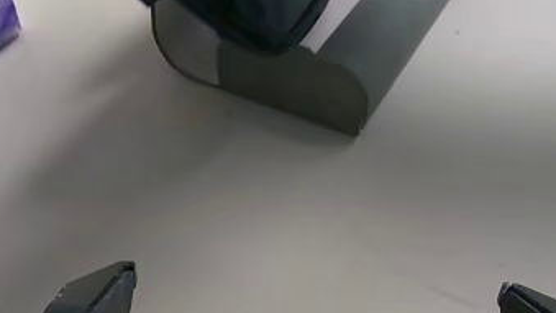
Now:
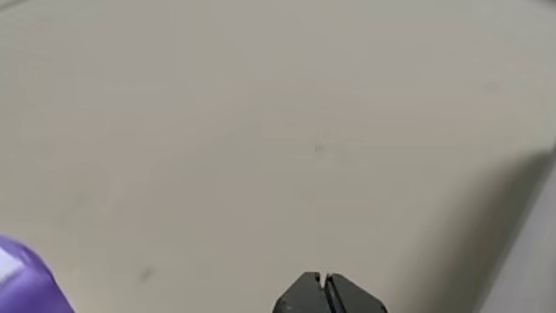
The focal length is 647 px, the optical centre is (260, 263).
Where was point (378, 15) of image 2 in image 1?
out of view
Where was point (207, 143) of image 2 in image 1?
out of view
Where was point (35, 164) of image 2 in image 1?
out of view
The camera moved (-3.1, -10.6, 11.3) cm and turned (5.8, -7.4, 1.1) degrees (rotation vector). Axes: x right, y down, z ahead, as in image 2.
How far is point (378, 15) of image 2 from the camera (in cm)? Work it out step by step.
Same point in image 1: out of view, so can't triangulate
Depth ≈ 29.9 cm
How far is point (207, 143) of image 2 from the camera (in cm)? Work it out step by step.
Same point in image 1: out of view, so can't triangulate
Depth ≈ 24.5 cm
